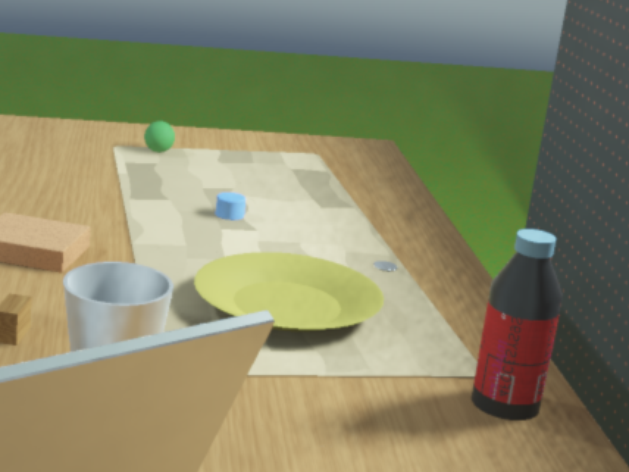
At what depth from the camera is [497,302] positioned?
92.2cm

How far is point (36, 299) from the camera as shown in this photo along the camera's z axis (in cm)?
105.3

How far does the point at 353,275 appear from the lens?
3.761 ft

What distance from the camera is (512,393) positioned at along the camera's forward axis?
0.94 meters

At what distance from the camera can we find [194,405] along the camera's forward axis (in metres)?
0.60

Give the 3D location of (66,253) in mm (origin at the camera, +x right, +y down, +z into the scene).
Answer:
(-249, 18, 1121)

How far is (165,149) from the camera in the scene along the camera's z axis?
152.7 centimetres

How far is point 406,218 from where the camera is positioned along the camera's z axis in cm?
139.7

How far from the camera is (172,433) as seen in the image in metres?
0.61

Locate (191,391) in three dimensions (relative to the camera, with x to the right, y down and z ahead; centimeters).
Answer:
(-6.4, 8.1, 58.4)

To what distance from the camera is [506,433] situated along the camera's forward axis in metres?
0.92
